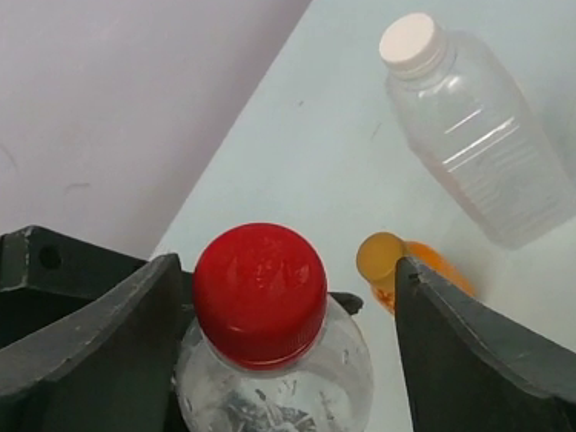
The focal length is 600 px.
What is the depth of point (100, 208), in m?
0.811
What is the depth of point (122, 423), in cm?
9.9
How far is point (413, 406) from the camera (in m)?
0.127
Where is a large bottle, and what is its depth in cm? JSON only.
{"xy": [484, 145], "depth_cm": 40.2}
